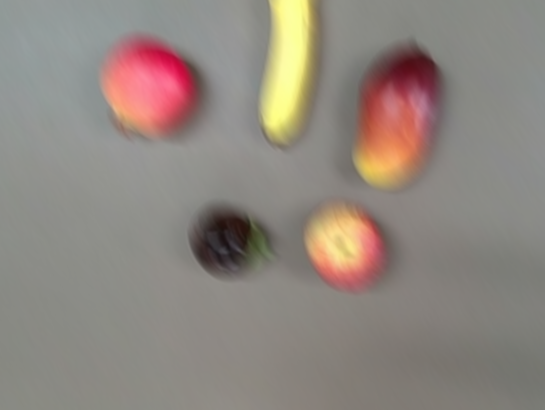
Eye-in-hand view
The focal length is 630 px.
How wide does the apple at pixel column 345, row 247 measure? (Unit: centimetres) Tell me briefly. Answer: Just about 7.0 cm.
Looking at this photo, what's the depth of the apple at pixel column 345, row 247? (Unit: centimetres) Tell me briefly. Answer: Estimated at 57.1 cm.
